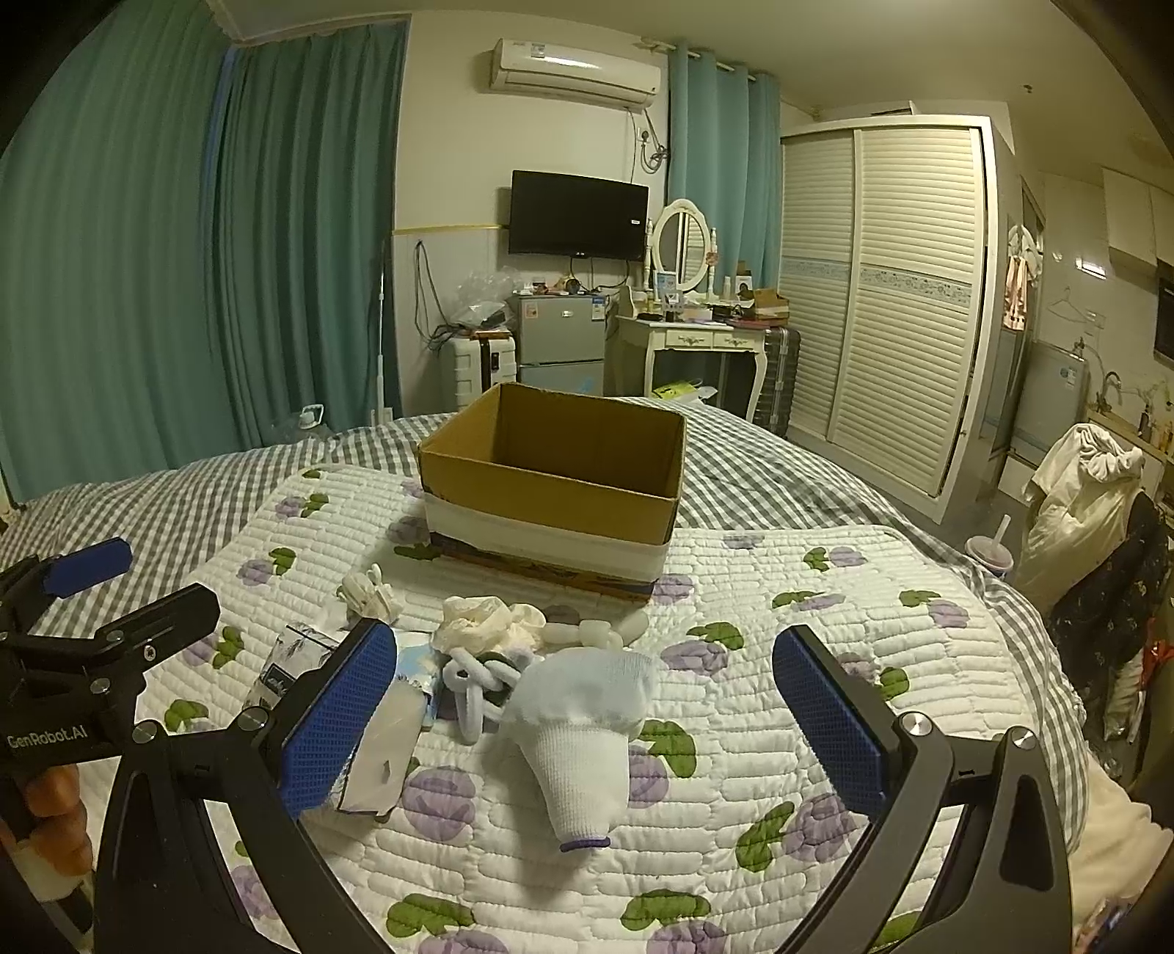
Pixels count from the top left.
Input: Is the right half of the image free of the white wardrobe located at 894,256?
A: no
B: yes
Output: A
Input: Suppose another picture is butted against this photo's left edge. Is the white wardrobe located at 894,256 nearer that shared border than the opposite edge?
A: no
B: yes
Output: A
